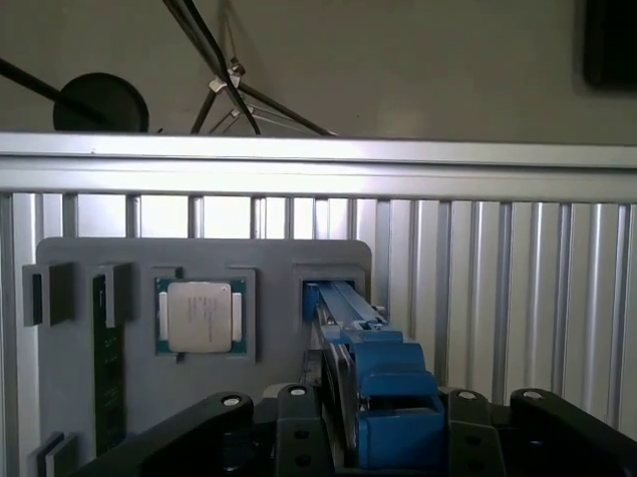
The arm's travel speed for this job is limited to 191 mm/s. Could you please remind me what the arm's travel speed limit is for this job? 191 mm/s
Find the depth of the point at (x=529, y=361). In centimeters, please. about 26.3 centimeters
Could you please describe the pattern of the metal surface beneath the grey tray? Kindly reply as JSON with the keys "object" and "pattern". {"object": "metal surface", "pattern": "parallel ridges and grooves"}
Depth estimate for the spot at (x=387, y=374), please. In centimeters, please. about 10.8 centimeters
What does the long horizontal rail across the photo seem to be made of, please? Silvery metal, perhaps aluminium
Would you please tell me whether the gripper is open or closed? Closed around a blue object
